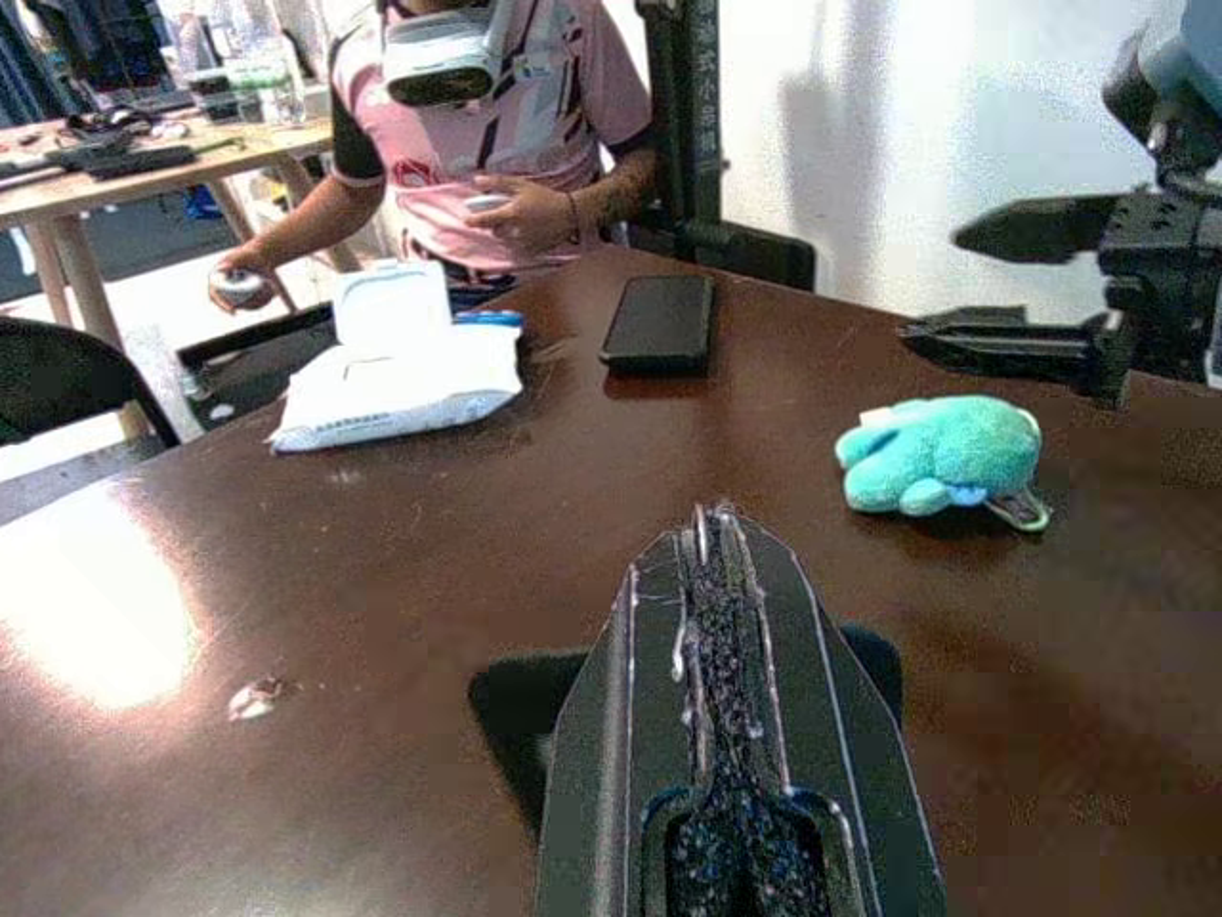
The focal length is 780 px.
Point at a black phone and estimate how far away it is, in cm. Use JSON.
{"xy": [659, 333], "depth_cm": 56.4}
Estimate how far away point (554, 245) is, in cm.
100.1
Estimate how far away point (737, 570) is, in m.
0.09
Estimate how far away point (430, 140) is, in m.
1.00
